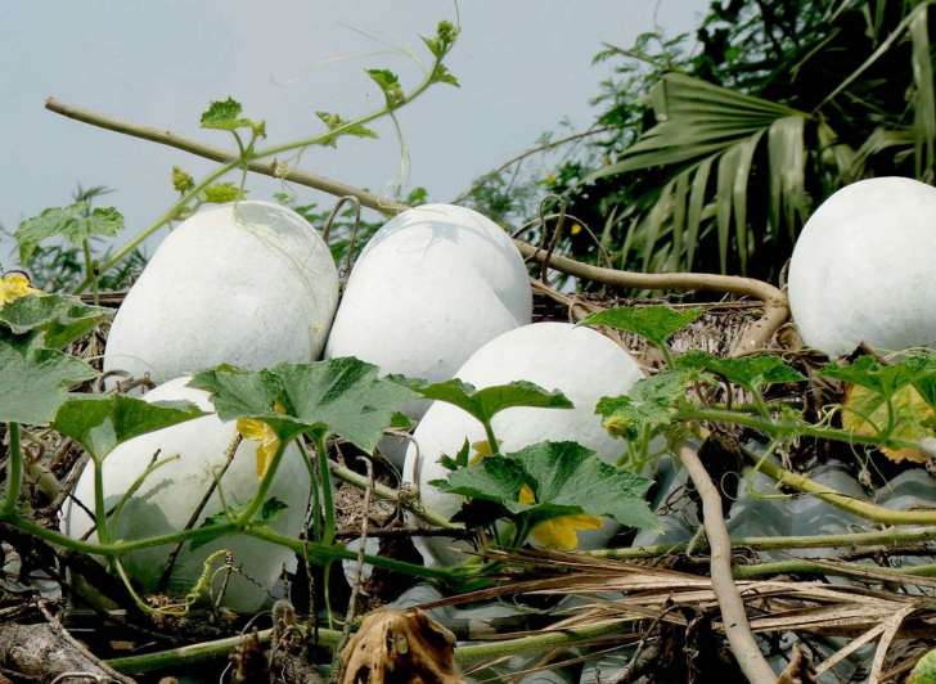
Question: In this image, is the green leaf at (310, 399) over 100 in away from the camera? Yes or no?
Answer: No

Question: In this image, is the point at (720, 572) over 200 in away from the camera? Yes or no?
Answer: No

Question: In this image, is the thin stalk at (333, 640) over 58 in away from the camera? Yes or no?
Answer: Yes

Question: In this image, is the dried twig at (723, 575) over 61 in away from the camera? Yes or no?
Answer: Yes

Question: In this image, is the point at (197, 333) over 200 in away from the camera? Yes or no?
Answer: No

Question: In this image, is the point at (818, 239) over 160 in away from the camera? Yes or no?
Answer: No

